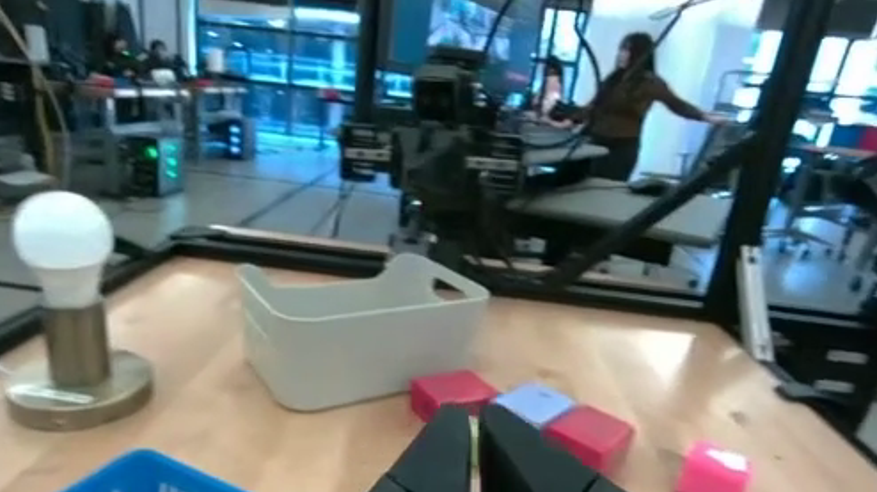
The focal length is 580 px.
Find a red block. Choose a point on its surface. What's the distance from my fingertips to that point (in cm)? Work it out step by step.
Where the fingertips would meet: at (470, 424), depth ≈ 11.0 cm
Red block: at (595, 434), depth ≈ 44.5 cm
Ahead = object depth - fingertip depth = 44.5 - 11.0 = 33.5 cm
Right of the fingertips ≈ 12.8 cm
Down from the fingertips ≈ 6.7 cm
Distance = √(ahead² + right² + down²) = √(33.5² + 12.8² + 6.7²) = 36.5 cm
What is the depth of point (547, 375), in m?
0.609
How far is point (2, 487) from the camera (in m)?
0.365
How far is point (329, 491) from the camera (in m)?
0.396
